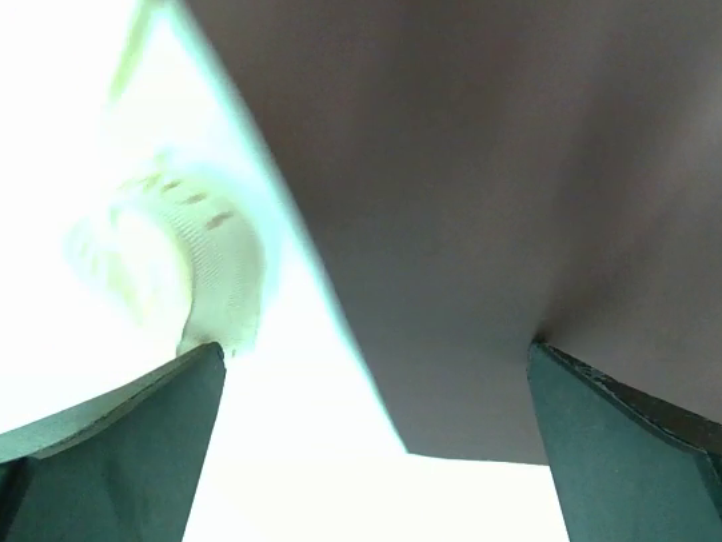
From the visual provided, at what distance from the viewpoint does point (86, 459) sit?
0.264 feet

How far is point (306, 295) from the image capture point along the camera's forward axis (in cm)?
15.7

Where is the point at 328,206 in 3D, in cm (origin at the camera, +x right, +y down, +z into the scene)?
(-0.8, -1.6, 13.3)

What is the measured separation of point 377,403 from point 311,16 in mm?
128

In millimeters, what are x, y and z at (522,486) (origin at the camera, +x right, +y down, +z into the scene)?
(61, 82, 193)

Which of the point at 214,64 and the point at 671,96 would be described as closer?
the point at 671,96

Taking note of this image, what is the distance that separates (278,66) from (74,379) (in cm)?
18.1

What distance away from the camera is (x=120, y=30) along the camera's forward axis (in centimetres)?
12.1

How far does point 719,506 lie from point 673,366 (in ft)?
0.256

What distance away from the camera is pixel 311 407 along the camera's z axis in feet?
0.666

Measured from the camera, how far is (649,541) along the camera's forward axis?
0.260 feet

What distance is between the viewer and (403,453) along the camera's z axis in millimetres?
204

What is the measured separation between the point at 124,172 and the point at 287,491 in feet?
0.613

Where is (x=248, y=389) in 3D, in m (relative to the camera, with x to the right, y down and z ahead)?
(-0.044, 0.047, 0.208)

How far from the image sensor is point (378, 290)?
0.148m

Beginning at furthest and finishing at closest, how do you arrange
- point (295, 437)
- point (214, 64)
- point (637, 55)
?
point (295, 437) > point (214, 64) > point (637, 55)

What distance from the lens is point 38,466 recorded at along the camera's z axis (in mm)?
69

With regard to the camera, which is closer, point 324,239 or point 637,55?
point 637,55

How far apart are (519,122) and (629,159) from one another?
0.023 meters

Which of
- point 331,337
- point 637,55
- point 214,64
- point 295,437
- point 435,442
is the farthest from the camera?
point 295,437

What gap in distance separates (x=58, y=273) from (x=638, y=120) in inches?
7.40

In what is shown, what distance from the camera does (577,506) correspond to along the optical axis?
4.29 inches
